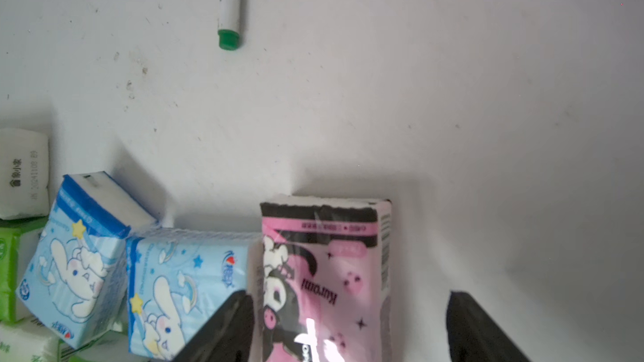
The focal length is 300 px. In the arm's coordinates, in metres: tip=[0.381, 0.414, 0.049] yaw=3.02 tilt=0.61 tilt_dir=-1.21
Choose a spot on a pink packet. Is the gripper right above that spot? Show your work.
Pink packet: at (326, 289)
Going straight down, the gripper lands at: (351, 297)
Gap right in the image ≈ -0.009 m
Gap up in the image ≈ 0.001 m
Image right, in the arm's axes = (cos(yaw), sin(yaw)) = (cos(3.02), sin(3.02)) = (-0.993, 0.121)
Image up, in the arm's axes = (-sin(yaw), cos(yaw)) = (-0.121, -0.993)
Move = gap right · image right + gap up · image up = -0.009 · (-0.993, 0.121) + 0.001 · (-0.121, -0.993) = (0.009, -0.002) m
New position = tip + move = (0.381, 0.414) + (0.009, -0.002) = (0.390, 0.412) m
Distance to move = √(0.009² + (-0.002)²) = 0.009 m
Lined up (within 0.02 m)? 0.009 < 0.02, so yes
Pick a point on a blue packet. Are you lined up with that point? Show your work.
Blue packet: at (187, 289)
Going straight down, the gripper lands at: (351, 297)
Gap right in the image ≈ -0.078 m
Gap up in the image ≈ -0.011 m, after correcting for the viewing angle (in raw pixels, the point is above the landing spot)
Image right, in the arm's axes = (cos(yaw), sin(yaw)) = (cos(3.02), sin(3.02)) = (-0.993, 0.121)
Image up, in the arm's axes = (-sin(yaw), cos(yaw)) = (-0.121, -0.993)
Move = gap right · image right + gap up · image up = -0.078 · (-0.993, 0.121) + (-0.011) · (-0.121, -0.993) = (0.079, 0.001) m
New position = tip + move = (0.381, 0.414) + (0.079, 0.001) = (0.460, 0.415) m
Distance to move = √(0.079² + 0.001²) = 0.079 m
Lined up (within 0.02 m)? 0.079 ≥ 0.02, so no
